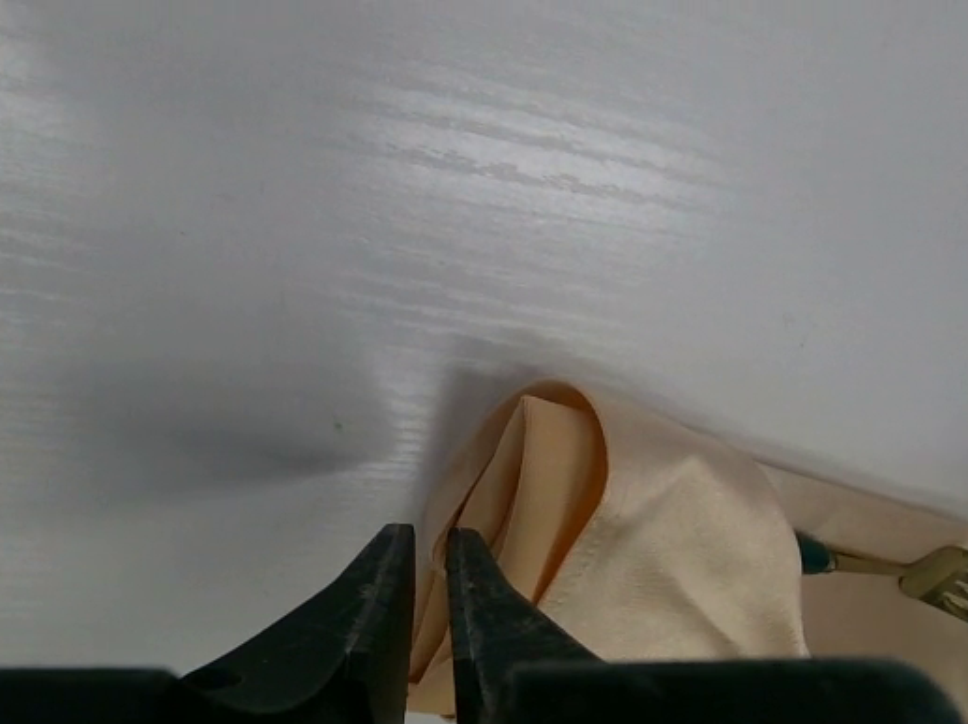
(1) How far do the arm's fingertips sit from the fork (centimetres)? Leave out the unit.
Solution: 20
